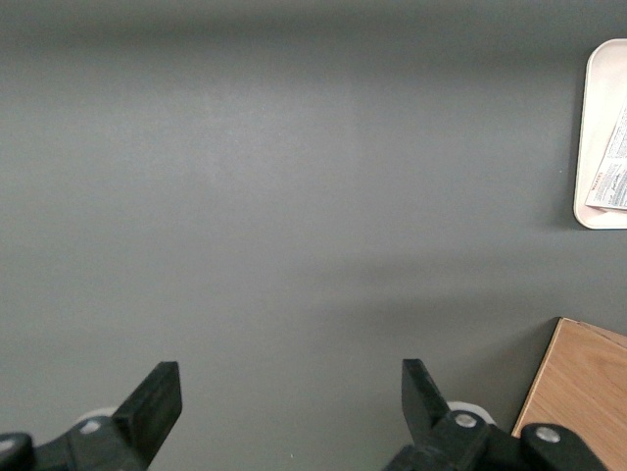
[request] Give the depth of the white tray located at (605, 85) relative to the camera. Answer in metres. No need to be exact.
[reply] 0.53 m.
